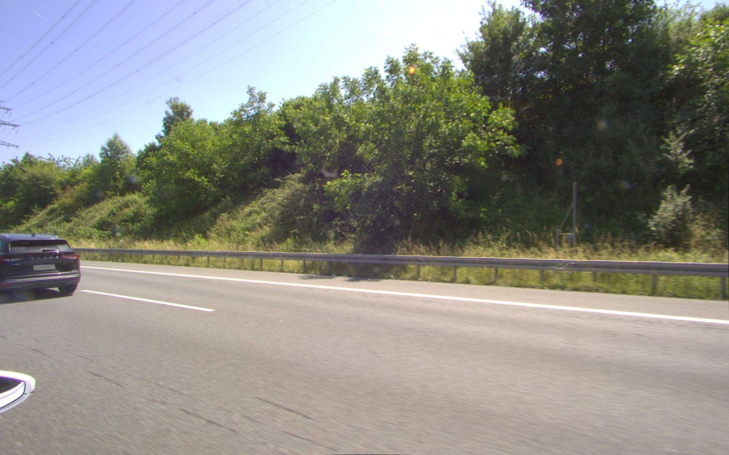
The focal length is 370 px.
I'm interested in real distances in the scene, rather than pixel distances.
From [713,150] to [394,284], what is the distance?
15.8 meters

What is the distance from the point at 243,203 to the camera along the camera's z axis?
91.5 ft

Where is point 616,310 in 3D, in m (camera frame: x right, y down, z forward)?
(5.09, 1.49, 7.54)

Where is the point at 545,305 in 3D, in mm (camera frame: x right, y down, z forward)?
(3893, 1478, 8060)

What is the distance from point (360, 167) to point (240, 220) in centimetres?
866

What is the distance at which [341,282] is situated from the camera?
39.8 ft

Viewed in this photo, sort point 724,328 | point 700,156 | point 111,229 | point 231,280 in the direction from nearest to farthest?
point 724,328 < point 231,280 < point 700,156 < point 111,229

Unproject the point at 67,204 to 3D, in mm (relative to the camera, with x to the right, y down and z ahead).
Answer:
(-34532, -3394, 43225)

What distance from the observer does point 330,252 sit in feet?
61.5

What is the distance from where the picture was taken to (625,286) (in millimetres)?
9851

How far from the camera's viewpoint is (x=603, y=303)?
8306mm

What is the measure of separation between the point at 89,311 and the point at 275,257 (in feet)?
30.9

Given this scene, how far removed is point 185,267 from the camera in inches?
723

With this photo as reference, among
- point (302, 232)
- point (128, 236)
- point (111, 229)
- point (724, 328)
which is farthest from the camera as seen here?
point (111, 229)

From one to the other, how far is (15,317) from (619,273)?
1364 cm

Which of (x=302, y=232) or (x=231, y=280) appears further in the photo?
(x=302, y=232)

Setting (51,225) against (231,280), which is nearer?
(231,280)

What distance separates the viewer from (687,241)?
479 inches

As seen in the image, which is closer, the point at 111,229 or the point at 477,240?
the point at 477,240

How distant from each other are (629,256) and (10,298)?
53.3 ft

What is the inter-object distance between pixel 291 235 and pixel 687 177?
17796mm

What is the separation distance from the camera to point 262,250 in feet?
68.7

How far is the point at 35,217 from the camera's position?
4704 centimetres
